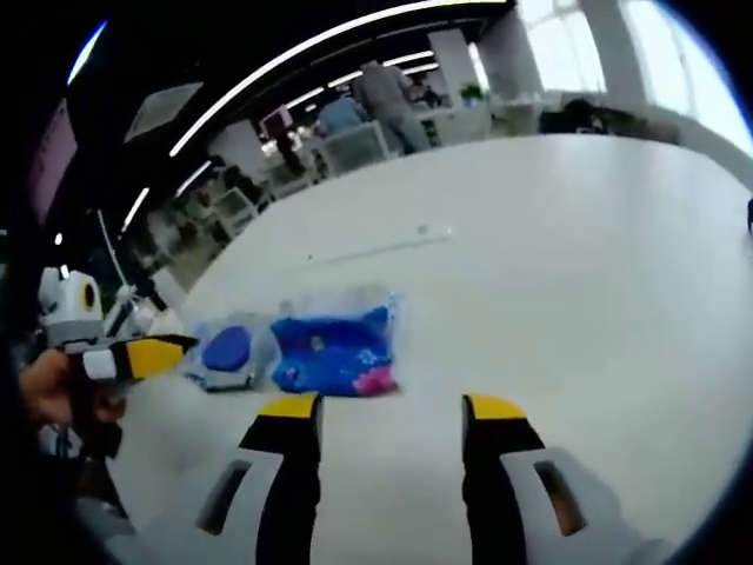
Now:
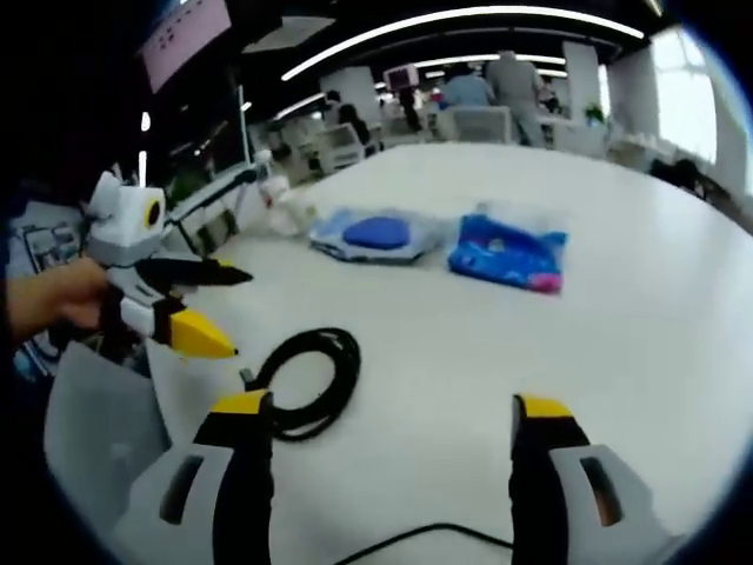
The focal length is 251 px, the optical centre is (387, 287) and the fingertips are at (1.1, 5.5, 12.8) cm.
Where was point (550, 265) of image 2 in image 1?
[377, 354]
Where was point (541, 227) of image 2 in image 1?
[362, 305]
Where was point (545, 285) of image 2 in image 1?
[373, 386]
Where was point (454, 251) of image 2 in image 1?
[279, 364]
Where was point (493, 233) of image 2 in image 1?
[309, 331]
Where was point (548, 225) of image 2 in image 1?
[369, 299]
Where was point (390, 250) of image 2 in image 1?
[235, 371]
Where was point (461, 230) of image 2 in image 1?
[277, 338]
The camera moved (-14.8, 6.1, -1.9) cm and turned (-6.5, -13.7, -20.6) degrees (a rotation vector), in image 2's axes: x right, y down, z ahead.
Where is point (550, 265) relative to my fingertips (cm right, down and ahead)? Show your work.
Same point in image 1: (377, 354)
Lens distortion: too large to triangulate
Estimated depth: about 22.8 cm
Right of the camera: about 17.5 cm
Down from the camera: about -2.4 cm
From the fingertips = (right, down, depth) - fingertips = (17.5, -2.4, 22.8) - (1.1, 5.5, 12.8) = (16.4, -7.9, 10.0) cm
Would closing now pinch that exact spot? no
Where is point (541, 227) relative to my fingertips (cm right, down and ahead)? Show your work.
Same point in image 1: (362, 305)
Lens distortion: too large to triangulate
Estimated depth: about 24.3 cm
Right of the camera: about 17.7 cm
Down from the camera: about -6.9 cm
From the fingertips = (right, down, depth) - fingertips = (17.7, -6.9, 24.3) - (1.1, 5.5, 12.8) = (16.6, -12.4, 11.5) cm
Would closing now pinch that exact spot? no
